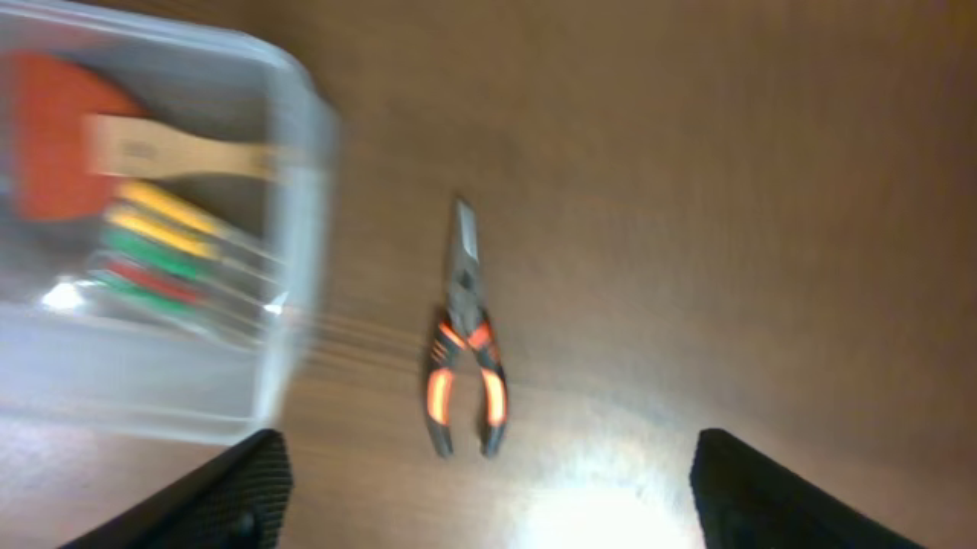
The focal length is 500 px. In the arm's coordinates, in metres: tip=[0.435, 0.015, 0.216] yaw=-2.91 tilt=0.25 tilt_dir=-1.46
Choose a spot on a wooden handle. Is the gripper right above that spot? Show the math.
Wooden handle: pixel (144, 150)
Where the gripper would land: (475, 264)
Error right in the picture ≈ -0.193 m
Error up in the picture ≈ 0.070 m
Picture right, in the arm's axes = (cos(yaw), sin(yaw)) = (cos(-2.91), sin(-2.91)) = (-0.973, -0.230)
Picture up, in the arm's axes = (-sin(yaw), cos(yaw)) = (0.230, -0.973)
Move = error right · picture right + error up · picture up = -0.193 · (-0.973, -0.230) + 0.070 · (0.230, -0.973) = (0.204, -0.024) m
Goal = tip + move = (0.435, 0.015) + (0.204, -0.024) = (0.639, -0.009) m
Length of the move = √(0.204² + (-0.024)²) = 0.205 m
Lined up (within 0.02 m)? 0.205 ≥ 0.02, so no
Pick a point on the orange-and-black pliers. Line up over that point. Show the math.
Orange-and-black pliers: pixel (463, 333)
Where the gripper would land: (475, 264)
Error right in the picture ≈ -0.008 m
Error up in the picture ≈ -0.045 m
Picture right, in the arm's axes = (cos(yaw), sin(yaw)) = (cos(-2.91), sin(-2.91)) = (-0.973, -0.230)
Picture up, in the arm's axes = (-sin(yaw), cos(yaw)) = (0.230, -0.973)
Move = error right · picture right + error up · picture up = -0.008 · (-0.973, -0.230) + (-0.045) · (0.230, -0.973) = (-0.003, 0.046) m
Goal = tip + move = (0.435, 0.015) + (-0.003, 0.046) = (0.432, 0.061) m
Length of the move = √((-0.003)² + 0.046²) = 0.046 m
Lined up before the move (within 0.02 m)? 0.046 ≥ 0.02, so no
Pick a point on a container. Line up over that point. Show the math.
Container: pixel (113, 366)
Where the gripper would land: (475, 264)
Error right in the picture ≈ -0.243 m
Error up in the picture ≈ -0.071 m
Picture right, in the arm's axes = (cos(yaw), sin(yaw)) = (cos(-2.91), sin(-2.91)) = (-0.973, -0.230)
Picture up, in the arm's axes = (-sin(yaw), cos(yaw)) = (0.230, -0.973)
Move = error right · picture right + error up · picture up = -0.243 · (-0.973, -0.230) + (-0.071) · (0.230, -0.973) = (0.220, 0.125) m
Goal = tip + move = (0.435, 0.015) + (0.220, 0.125) = (0.655, 0.140) m
Length of the move = √(0.220² + 0.125²) = 0.253 m
Lined up before the move (within 0.02 m)? 0.253 ≥ 0.02, so no
